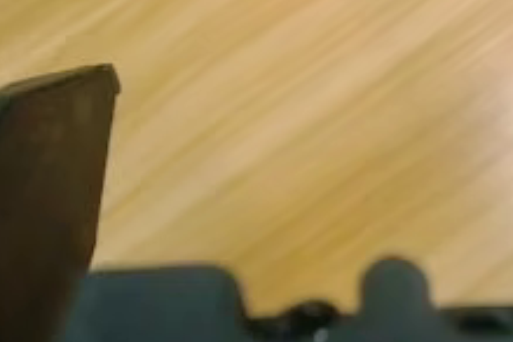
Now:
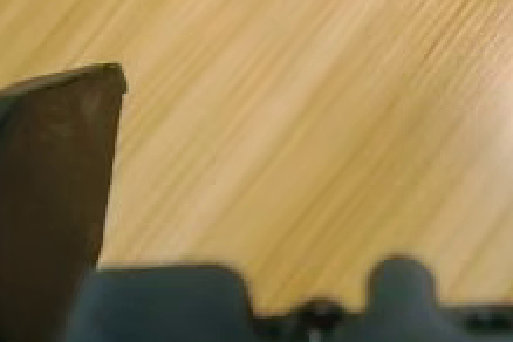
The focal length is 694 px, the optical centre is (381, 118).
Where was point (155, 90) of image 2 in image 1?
[251, 8]
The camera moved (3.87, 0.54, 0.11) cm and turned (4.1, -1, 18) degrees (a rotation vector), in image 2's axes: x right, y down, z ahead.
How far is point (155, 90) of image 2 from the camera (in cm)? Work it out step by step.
In image 1: (251, 8)
Lens distortion: small
Without the rotation = (251, 8) rotated by (-4.1, 1, -18) degrees = (244, 101)
Parallax in x = 244 - 155 = 89 px
Pixels from centre = 244 - 381 = -137 px
Depth = (focal length * move right - pixels from centre * move ahead) / parallax = (694 * 3.87 - (-137) * 0.11) / 89 = (2685.78 - (-15.07)) / 89 = 2700.85 / 89 = 30.3 cm
